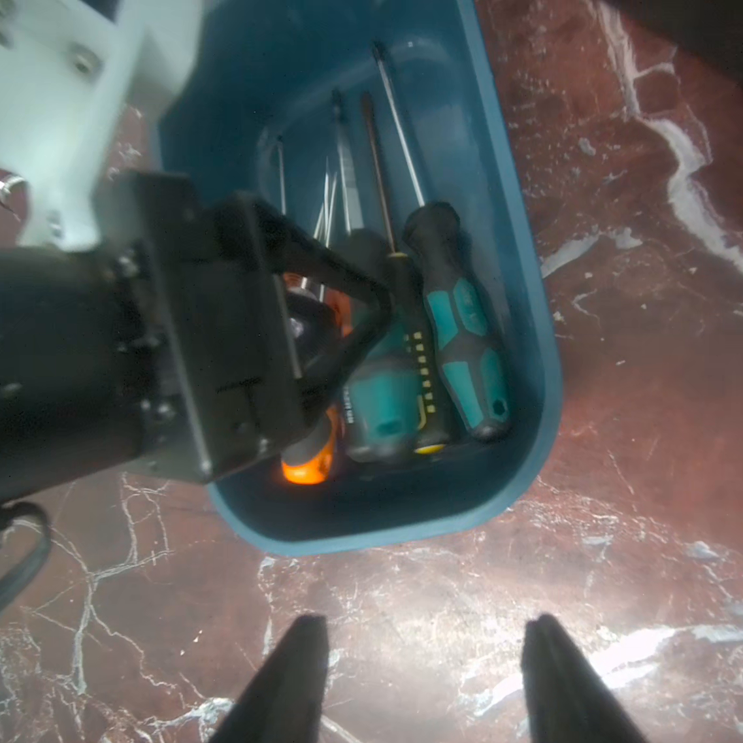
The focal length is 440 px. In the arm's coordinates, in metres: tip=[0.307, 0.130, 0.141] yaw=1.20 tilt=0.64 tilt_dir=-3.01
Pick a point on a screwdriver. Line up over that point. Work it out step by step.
Screwdriver: pixel (469, 346)
Spot straight below the gripper: (516, 520)
Gap right in the image ≈ -0.014 m
Gap up in the image ≈ 0.075 m
Image right, in the arm's axes = (cos(yaw), sin(yaw)) = (cos(1.20), sin(1.20)) = (0.362, 0.932)
Image up, in the arm's axes = (-sin(yaw), cos(yaw)) = (-0.932, 0.362)
Move = gap right × image right + gap up × image up = -0.014 × (0.362, 0.932) + 0.075 × (-0.932, 0.362) = (-0.075, 0.014) m
New position = tip + move = (0.307, 0.130) + (-0.075, 0.014) = (0.232, 0.144) m
Length of the move = √((-0.075)² + 0.014²) = 0.076 m
Lined up before moving (within 0.02 m)? 0.076 ≥ 0.02, so no
